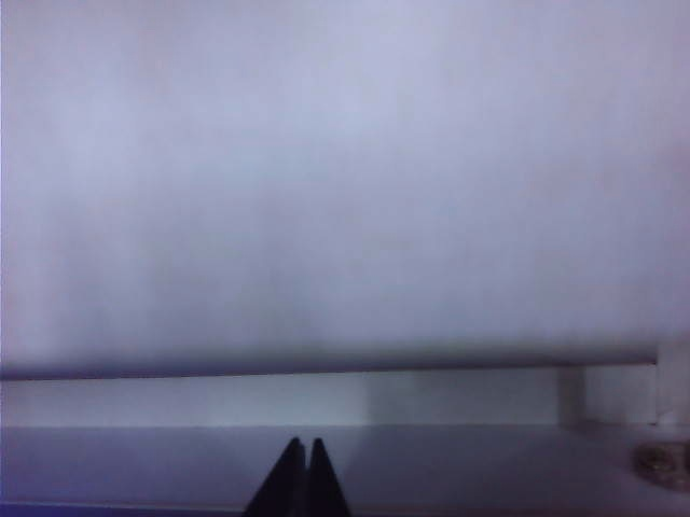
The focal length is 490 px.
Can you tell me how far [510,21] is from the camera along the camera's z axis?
0.304m
